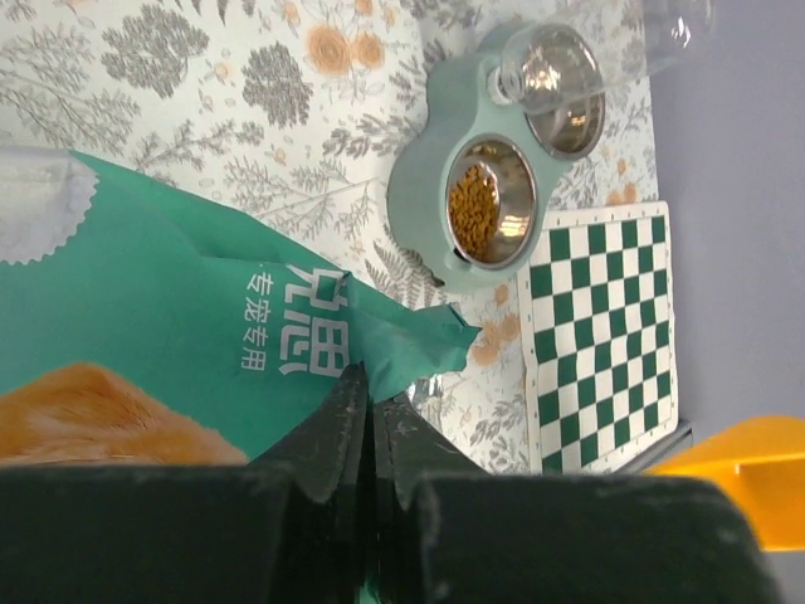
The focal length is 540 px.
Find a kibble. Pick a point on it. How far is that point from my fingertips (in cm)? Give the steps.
Where the fingertips would meet: pixel (369, 376), depth ≈ 14.9 cm
Kibble: pixel (473, 194), depth ≈ 51.0 cm
Ahead = object depth − fingertip depth = 51.0 − 14.9 = 36.1 cm
Right of the fingertips ≈ 9.3 cm
Down from the fingertips ≈ -12.6 cm
Straight-line distance = √(ahead² + right² + down²) = √(36.1² + 9.3² + (-12.6)²) = 39.4 cm
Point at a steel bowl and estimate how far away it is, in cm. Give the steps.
Location: (491, 151)
Edges: (490, 135), (490, 268)
Size in pixels = 268 − 135 = 133 px
Real size ≈ 12.0 cm
Distance from the camera = focal length × real size / size in pixels = 540 × 12.0 / 133 = 48.7 cm
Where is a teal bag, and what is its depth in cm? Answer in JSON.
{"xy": [32, 261], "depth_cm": 17.0}
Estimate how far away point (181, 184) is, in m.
0.380
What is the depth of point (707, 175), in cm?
73.0
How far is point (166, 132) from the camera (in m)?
0.373
